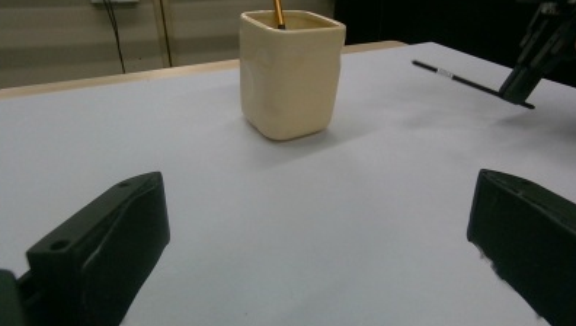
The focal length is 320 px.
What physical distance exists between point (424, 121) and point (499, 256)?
1.082 feet

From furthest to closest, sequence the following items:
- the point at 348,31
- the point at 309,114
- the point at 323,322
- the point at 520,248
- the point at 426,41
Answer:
the point at 348,31, the point at 426,41, the point at 309,114, the point at 323,322, the point at 520,248

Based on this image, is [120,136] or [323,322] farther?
[120,136]

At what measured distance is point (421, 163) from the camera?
1.012ft

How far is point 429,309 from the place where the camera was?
0.18m

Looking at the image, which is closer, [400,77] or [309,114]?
[309,114]

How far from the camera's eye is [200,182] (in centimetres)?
26.3

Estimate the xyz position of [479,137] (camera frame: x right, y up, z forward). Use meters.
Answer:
(0.220, 0.029, 0.361)

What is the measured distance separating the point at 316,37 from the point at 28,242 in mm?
259

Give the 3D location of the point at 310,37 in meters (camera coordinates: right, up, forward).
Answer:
(0.019, 0.106, 0.264)

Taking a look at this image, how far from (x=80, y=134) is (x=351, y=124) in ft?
0.93

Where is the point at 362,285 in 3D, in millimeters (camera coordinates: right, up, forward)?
(46, -76, 195)

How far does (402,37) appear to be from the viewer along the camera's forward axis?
140.8cm

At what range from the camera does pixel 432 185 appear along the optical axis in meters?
0.28

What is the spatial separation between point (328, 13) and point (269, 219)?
6.101ft

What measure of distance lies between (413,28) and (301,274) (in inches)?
55.36

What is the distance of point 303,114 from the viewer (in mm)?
306

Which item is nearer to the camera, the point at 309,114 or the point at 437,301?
the point at 437,301

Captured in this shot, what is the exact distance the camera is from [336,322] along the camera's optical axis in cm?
17.5

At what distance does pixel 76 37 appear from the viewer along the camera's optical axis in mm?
1197

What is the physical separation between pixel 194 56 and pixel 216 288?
152.1 centimetres

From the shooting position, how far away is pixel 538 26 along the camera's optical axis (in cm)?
35.1

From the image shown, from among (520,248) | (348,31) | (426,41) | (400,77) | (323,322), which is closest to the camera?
(520,248)
